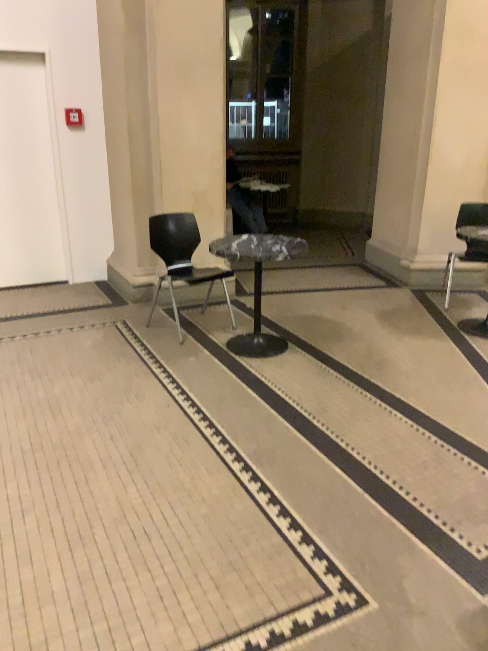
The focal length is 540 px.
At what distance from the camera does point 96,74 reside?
4.72 meters

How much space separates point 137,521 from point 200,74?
134 inches

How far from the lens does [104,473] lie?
2342 millimetres

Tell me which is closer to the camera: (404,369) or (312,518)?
(312,518)

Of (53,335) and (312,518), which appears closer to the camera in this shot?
(312,518)

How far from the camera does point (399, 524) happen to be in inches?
80.4

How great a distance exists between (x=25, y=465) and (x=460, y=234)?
373cm

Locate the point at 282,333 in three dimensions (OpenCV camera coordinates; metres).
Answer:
(0.28, 0.11, 3.90)

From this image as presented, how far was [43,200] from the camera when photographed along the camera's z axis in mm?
4902

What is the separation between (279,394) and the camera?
3.04 metres

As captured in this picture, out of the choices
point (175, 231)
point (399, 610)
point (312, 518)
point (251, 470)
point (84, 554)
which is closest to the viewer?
point (399, 610)

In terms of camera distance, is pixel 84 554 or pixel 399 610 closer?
pixel 399 610

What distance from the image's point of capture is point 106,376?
10.6 feet

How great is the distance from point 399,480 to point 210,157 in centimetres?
307

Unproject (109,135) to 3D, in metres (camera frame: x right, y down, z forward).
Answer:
(-1.10, -1.51, 4.43)

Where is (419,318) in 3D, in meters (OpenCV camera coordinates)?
(1.39, 0.00, 4.25)

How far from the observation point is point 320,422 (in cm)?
275

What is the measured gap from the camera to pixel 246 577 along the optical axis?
5.91 ft

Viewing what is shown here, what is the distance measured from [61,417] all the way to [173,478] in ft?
2.71

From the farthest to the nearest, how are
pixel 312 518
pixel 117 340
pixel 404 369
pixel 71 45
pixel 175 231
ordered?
pixel 71 45, pixel 175 231, pixel 117 340, pixel 404 369, pixel 312 518

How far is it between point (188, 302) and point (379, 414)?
7.20 feet

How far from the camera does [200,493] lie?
7.24 feet

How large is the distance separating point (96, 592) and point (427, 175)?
14.5ft
